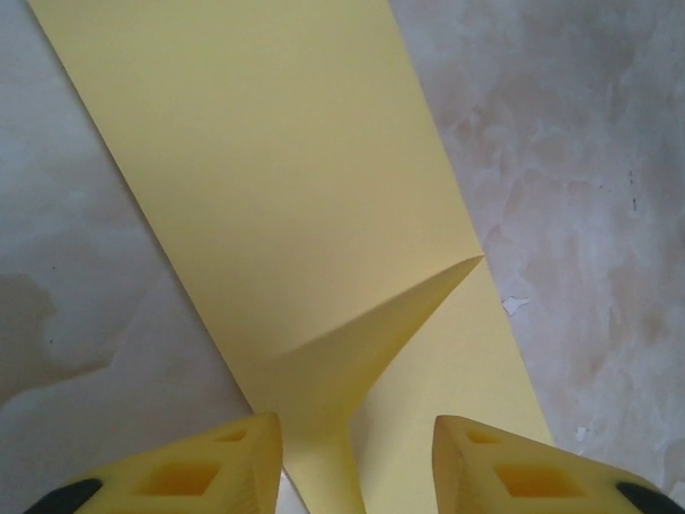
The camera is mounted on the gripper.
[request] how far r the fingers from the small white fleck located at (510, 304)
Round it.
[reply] I'd put it at 4 inches.
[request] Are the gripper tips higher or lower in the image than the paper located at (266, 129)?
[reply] In the image, the gripper tips appear lower than the paper located at (266, 129).
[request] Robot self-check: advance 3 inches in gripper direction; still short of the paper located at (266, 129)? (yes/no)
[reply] No.
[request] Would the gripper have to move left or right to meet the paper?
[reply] My answer: left.
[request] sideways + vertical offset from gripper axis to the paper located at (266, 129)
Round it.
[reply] Move 1 inch left and 2 inches up.
